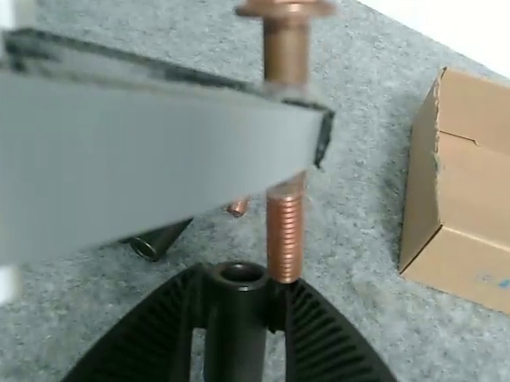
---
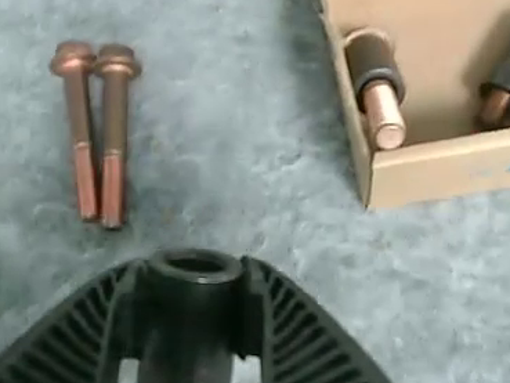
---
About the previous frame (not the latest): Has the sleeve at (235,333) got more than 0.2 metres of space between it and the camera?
No.
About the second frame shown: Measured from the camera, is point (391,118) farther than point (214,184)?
No.
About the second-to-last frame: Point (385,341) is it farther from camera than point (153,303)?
Yes.
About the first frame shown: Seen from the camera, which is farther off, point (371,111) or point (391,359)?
Point (371,111).
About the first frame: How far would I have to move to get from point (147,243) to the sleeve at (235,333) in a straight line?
0.110 metres.
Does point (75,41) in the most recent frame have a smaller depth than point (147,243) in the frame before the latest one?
No.
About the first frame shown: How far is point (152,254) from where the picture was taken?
0.210 metres.
